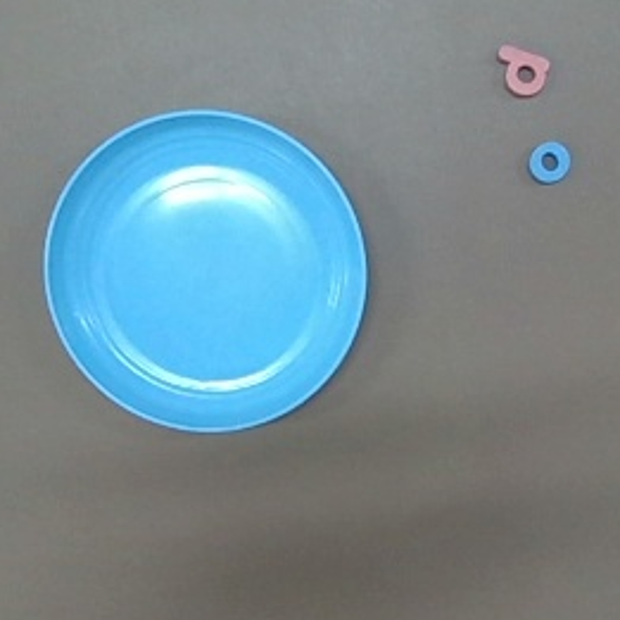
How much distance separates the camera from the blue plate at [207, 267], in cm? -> About 58.1 cm
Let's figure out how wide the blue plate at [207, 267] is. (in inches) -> About 7.7 in
